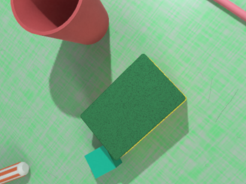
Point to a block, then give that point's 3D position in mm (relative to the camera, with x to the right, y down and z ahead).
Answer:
(101, 161), at (-23, 75, 239)

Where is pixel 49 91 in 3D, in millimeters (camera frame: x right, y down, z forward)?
(-92, 0, 288)

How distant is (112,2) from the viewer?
0.265 meters

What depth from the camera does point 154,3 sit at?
249 mm

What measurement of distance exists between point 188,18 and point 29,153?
0.256 metres

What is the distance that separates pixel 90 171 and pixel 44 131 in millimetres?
80

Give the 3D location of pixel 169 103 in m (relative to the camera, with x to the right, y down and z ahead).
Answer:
(0.043, 0.011, 0.203)

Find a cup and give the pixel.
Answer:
[57, 8]

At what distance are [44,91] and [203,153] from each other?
0.206 meters

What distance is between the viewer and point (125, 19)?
0.849 feet

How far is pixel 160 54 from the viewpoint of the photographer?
244 mm

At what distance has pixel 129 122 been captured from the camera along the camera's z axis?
21.5cm

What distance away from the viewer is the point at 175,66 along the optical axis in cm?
23.9

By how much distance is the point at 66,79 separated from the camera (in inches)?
11.05

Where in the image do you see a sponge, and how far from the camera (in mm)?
[132,106], 214 mm

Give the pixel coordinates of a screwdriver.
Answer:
[6,174]

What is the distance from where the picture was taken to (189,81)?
9.18 inches

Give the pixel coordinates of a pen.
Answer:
(235, 9)

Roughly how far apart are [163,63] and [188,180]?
0.128 metres
